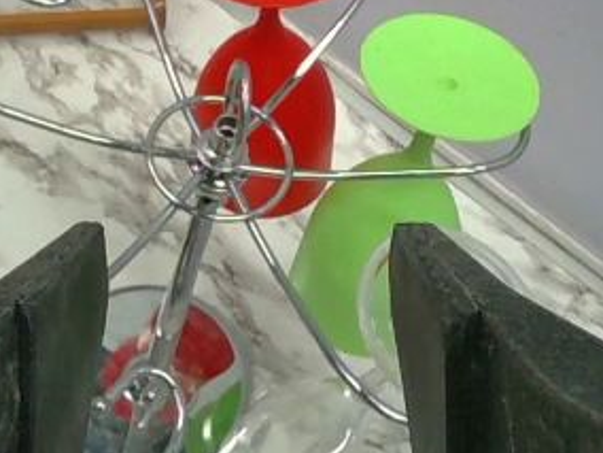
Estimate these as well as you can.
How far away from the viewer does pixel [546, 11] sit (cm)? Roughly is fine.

approx. 61cm

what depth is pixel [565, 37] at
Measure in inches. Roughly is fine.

approx. 24in

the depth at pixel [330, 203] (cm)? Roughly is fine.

approx. 42cm

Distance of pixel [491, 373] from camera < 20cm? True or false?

true

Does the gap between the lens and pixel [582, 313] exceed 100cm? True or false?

false

